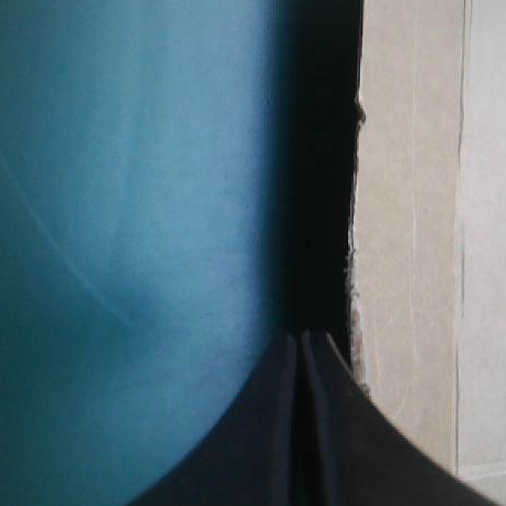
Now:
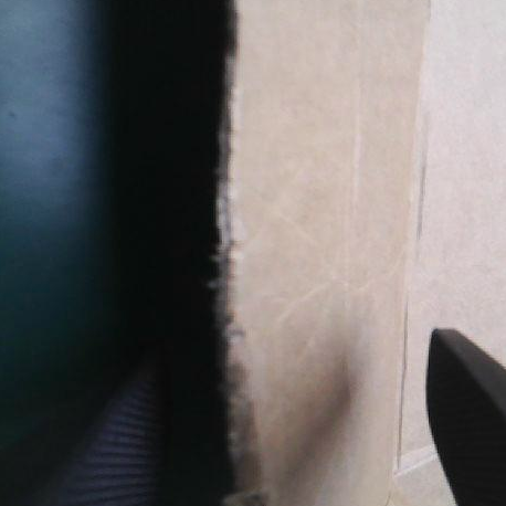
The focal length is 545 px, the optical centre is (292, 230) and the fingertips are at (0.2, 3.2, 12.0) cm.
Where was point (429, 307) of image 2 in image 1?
[474, 354]
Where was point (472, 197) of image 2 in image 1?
[500, 281]
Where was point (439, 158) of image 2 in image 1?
[473, 251]
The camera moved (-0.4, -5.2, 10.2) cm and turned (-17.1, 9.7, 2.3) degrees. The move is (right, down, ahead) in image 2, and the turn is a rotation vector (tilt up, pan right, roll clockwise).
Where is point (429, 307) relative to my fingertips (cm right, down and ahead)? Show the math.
In image 1: (474, 354)
Lens distortion: small
With the camera's turn undone = (474, 354) rotated by (17.1, -9.7, -2.3) degrees = (374, 182)
Disparity in y = 182 - 307 = -125 px
Pixels from centre = 182 - 230 = -48 px
Depth = (focal length × move down - pixels from centre × move ahead) / disparity = (545 × (-5.2) - (-48) × 10.2) / (-125) = (-2834 - (-489.6)) / (-125) = -2344.4 / (-125) = 18.8 cm
Right of the camera = (x - centre x) × depth / focal length = (429 - 292) × 18.8 / 545 = 4.7 cm
Down from the camera = (y - centre y) × depth / focal length = (307 - 230) × 18.8 / 545 = 2.7 cm
From the fingertips = (right, down, depth) - fingertips = (4.7, 2.7, 18.8) - (0.2, 3.2, 12.0) = (4.5, -0.5, 6.8) cm
Between the fingers? no
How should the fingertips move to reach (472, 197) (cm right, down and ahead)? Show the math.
In image 1: (500, 281)
Lens distortion: small
With the camera's turn undone = (500, 281) rotated by (17.1, -9.7, -2.3) degrees = (401, 111)
Disparity in y = 111 - 197 = -86 px
Pixels from centre = 111 - 230 = -119 px
Depth = (focal length × move down - pixels from centre × move ahead) / disparity = (545 × (-5.2) - (-119) × 10.2) / (-86) = (-2834 - (-1213.8)) / (-86) = -1620.2 / (-86) = 18.8 cm
Right of the camera = (x - centre x) × depth / focal length = (472 - 292) × 18.8 / 545 = 6.2 cm
Down from the camera = (y - centre y) × depth / focal length = (197 - 230) × 18.8 / 545 = -1.1 cm
From the fingertips = (right, down, depth) - fingertips = (6.2, -1.1, 18.8) - (0.2, 3.2, 12.0) = (6.0, -4.3, 6.8) cm
Between the fingers? no
